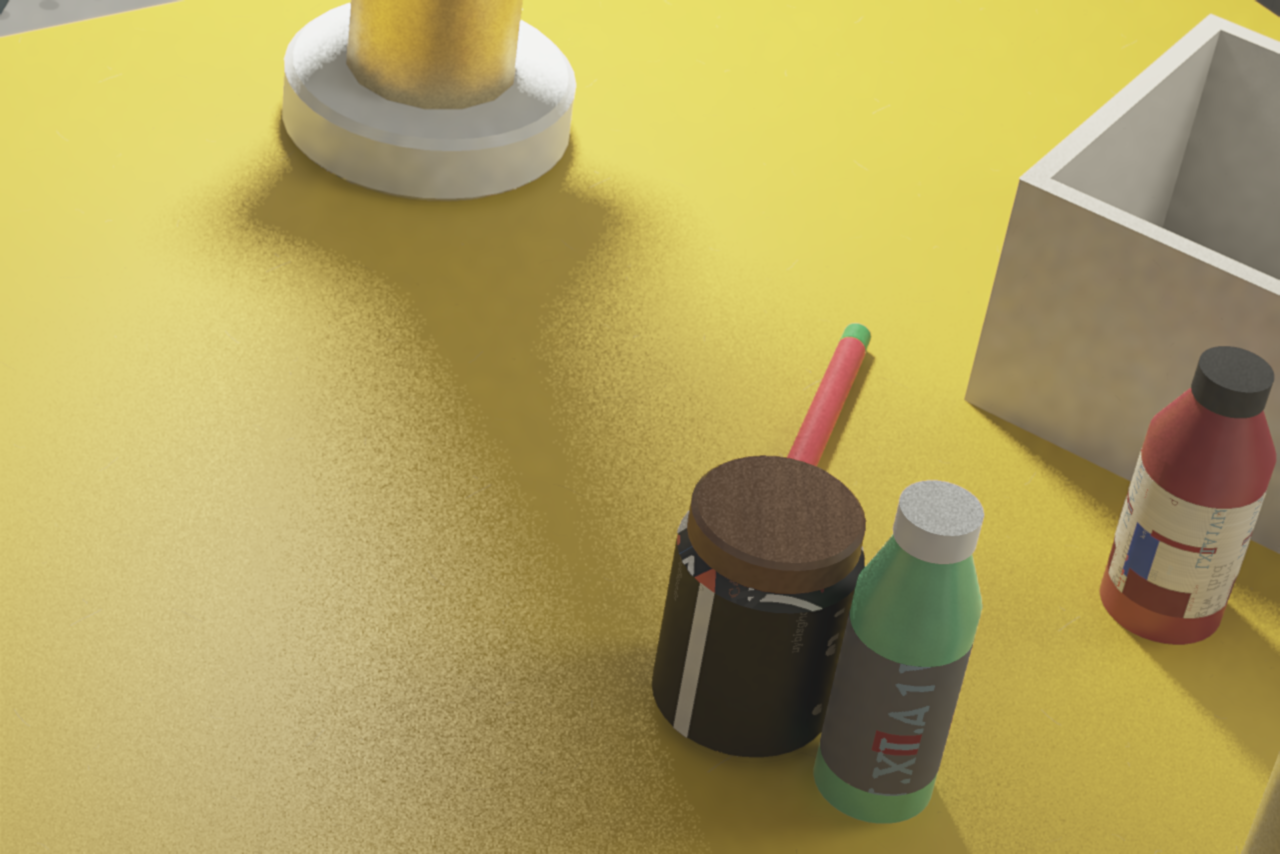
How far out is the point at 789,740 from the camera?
3.367ft

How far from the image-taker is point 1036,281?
117.9 centimetres

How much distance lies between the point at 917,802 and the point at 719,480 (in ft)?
0.466

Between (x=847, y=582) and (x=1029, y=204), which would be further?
(x=1029, y=204)

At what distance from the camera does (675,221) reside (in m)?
1.318

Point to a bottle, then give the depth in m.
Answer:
[1193, 502], 1.073 m

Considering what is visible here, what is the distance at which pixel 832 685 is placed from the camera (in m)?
1.027

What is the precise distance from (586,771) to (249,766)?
4.93 inches

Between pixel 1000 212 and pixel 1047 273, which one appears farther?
pixel 1000 212

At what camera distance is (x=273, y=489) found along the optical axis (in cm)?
112.3

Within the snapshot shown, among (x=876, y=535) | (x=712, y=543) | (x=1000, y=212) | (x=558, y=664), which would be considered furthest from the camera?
(x=1000, y=212)

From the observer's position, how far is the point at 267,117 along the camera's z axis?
1345 millimetres

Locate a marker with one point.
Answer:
[831, 394]

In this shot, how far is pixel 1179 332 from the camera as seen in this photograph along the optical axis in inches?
45.27

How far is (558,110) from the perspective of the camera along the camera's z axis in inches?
52.02

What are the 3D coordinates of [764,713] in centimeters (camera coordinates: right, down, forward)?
(4.6, 10.7, 101.2)

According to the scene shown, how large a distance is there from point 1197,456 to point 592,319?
12.08 inches

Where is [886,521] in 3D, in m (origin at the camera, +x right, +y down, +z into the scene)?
(0.105, 0.040, 1.157)

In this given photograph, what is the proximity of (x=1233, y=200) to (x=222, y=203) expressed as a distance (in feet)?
1.605
